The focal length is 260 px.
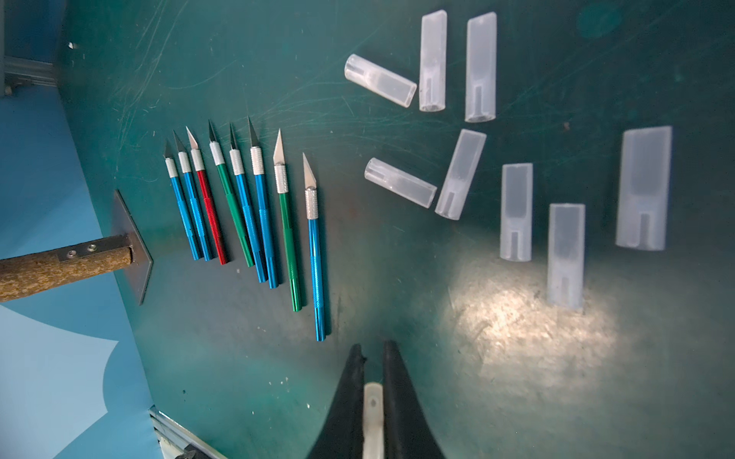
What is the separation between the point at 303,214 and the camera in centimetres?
19.9

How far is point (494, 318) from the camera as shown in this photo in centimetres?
13.6

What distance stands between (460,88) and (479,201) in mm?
52

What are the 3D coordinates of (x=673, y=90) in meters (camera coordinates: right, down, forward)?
(0.107, -0.041, 0.090)

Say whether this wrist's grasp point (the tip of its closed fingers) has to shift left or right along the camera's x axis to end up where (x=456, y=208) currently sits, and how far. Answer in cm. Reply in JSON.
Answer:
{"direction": "right", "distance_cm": 4.6}

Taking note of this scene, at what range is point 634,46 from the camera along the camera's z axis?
0.09m

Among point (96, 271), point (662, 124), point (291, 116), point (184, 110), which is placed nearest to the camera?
point (662, 124)

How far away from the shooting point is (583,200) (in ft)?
0.35

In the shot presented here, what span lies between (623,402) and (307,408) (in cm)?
23.1

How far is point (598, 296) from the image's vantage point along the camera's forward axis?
11.1 cm

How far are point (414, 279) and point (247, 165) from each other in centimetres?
16.8

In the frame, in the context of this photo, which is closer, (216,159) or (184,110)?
(216,159)

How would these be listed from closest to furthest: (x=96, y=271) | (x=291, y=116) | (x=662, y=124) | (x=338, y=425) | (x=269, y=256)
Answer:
(x=338, y=425)
(x=662, y=124)
(x=291, y=116)
(x=269, y=256)
(x=96, y=271)

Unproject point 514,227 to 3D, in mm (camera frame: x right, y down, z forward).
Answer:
(68, 5, 119)

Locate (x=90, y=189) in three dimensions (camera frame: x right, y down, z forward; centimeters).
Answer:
(-56.0, -4.9, 51.8)

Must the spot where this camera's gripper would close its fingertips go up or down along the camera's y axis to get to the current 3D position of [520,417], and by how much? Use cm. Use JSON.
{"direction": "down", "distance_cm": 5.1}

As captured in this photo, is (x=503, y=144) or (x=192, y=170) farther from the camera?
(x=192, y=170)

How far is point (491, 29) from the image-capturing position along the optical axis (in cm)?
11.1

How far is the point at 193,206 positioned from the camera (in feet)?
0.92

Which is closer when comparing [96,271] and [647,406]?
[647,406]

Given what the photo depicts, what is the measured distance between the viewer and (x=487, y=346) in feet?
0.46

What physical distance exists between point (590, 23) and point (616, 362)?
0.13 m

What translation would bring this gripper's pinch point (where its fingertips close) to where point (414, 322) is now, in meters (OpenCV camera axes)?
(0.029, 0.012, 0.068)

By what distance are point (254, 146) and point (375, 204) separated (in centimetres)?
11.7

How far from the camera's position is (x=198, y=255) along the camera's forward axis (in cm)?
30.0

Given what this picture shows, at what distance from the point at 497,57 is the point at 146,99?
1.250 ft

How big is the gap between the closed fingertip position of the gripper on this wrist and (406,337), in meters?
0.08
